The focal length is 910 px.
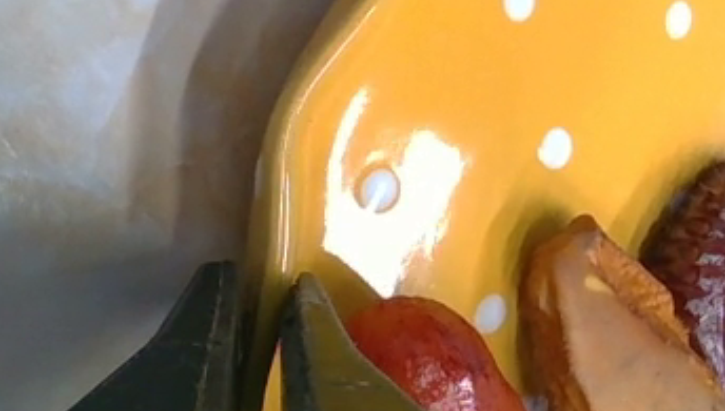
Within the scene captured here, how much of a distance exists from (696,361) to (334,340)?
0.109 m

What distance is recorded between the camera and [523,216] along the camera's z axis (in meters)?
0.186

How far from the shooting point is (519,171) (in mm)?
184

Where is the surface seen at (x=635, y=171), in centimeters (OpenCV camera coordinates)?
(5.8, -0.7, 20.5)

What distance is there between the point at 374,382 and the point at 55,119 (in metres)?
0.060

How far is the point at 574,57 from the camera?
186mm

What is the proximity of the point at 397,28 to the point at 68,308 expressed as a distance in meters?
0.071

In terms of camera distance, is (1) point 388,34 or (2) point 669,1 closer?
(1) point 388,34

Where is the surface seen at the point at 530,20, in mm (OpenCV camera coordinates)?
(31, -35, 175)

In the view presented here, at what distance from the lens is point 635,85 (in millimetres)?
199

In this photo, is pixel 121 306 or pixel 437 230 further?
pixel 437 230

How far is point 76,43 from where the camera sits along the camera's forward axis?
0.416ft

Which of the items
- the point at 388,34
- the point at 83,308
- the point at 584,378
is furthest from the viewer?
the point at 584,378

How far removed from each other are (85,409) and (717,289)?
6.08 inches

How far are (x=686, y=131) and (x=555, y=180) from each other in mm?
41

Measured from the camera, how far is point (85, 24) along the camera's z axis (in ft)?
0.419

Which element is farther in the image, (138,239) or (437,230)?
(437,230)

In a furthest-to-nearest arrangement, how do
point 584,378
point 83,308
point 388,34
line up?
1. point 584,378
2. point 388,34
3. point 83,308

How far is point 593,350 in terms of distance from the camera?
18.1 cm

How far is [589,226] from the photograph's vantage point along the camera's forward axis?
181 millimetres

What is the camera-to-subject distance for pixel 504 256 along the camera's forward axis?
18.5 centimetres

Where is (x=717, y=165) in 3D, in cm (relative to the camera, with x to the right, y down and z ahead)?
(7.9, -0.9, 21.4)
